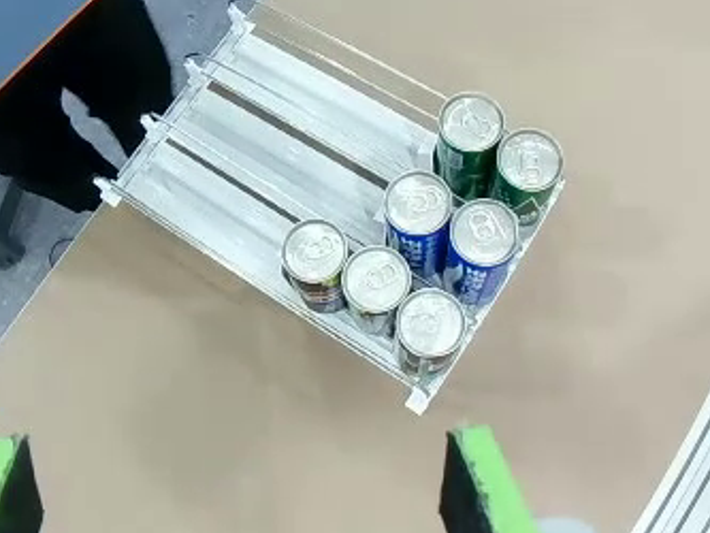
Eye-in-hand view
- How far back from the lens is the point at (365, 3)?
- 77.7 cm
- What is the distance between the camera and the point at (97, 504)?
- 66.2 cm
- I'd like the distance from the camera to the point at (352, 54).
- 76.2 cm
